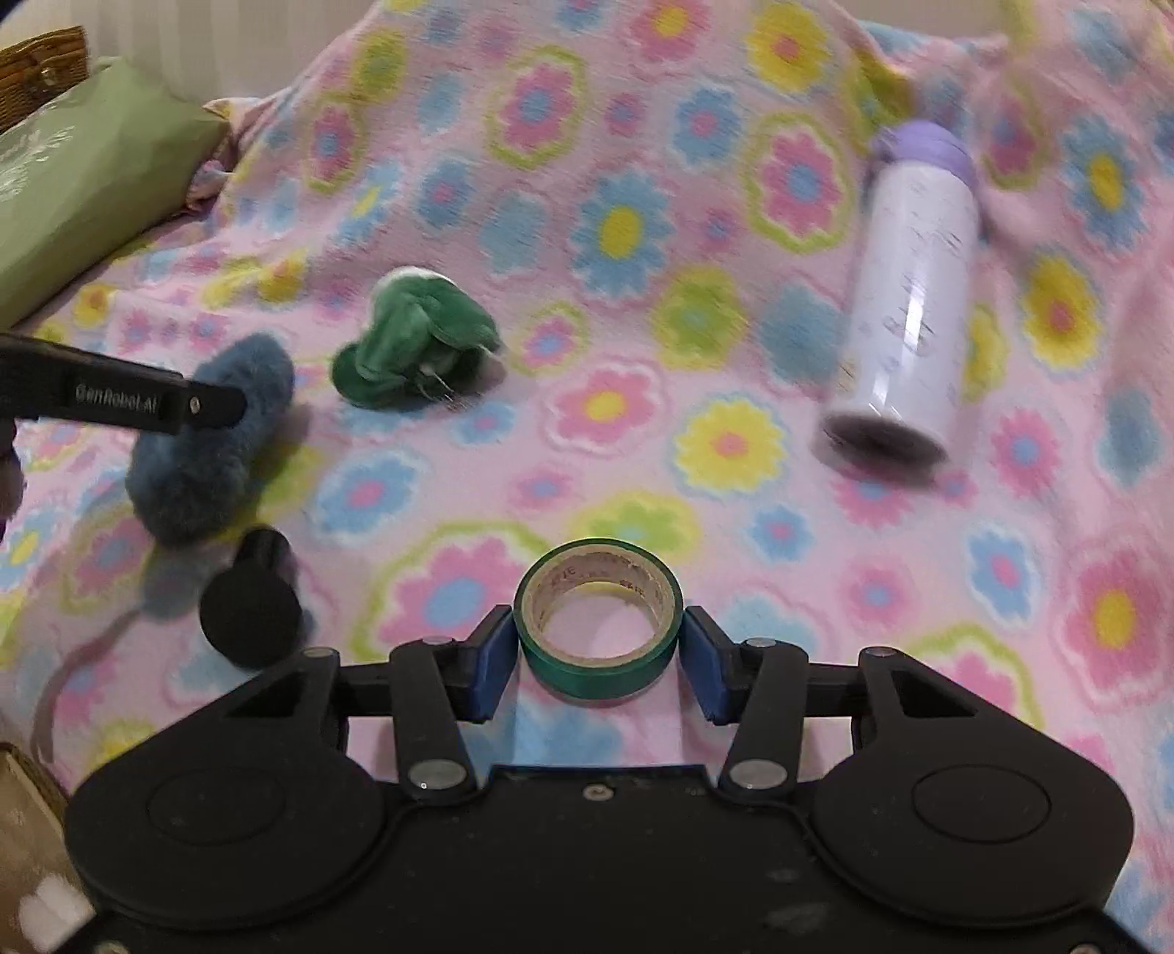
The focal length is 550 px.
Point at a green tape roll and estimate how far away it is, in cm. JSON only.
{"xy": [577, 564], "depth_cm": 14.9}
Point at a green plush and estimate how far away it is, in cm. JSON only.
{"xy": [425, 343], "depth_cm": 24.9}
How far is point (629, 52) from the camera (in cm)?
24.3
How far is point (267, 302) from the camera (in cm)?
34.4
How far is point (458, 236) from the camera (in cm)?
31.2
